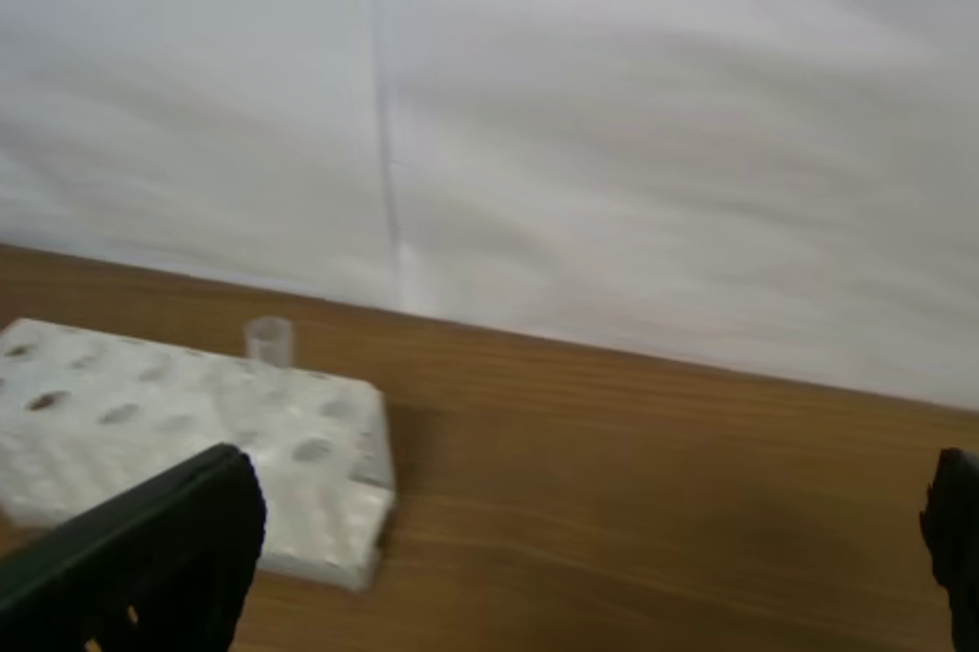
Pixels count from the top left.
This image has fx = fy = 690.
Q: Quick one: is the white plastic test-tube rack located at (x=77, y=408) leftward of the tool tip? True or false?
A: True
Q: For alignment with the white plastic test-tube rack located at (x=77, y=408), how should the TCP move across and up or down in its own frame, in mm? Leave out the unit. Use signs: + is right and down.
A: (-230, 120)
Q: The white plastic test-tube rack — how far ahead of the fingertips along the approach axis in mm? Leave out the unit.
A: 162
